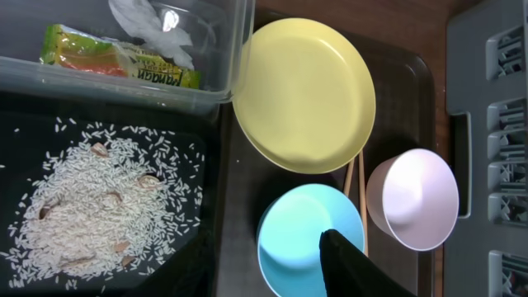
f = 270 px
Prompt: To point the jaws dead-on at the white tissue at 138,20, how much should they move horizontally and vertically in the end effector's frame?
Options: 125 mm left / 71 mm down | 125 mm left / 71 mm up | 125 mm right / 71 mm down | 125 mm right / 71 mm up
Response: 125 mm left / 71 mm up

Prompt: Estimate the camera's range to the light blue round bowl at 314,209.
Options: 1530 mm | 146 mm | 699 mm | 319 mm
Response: 319 mm

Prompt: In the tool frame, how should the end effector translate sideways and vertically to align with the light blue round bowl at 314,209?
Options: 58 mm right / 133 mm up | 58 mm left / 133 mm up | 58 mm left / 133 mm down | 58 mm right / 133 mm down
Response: 58 mm right / 133 mm down

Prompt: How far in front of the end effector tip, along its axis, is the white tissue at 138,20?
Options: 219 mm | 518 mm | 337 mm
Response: 219 mm

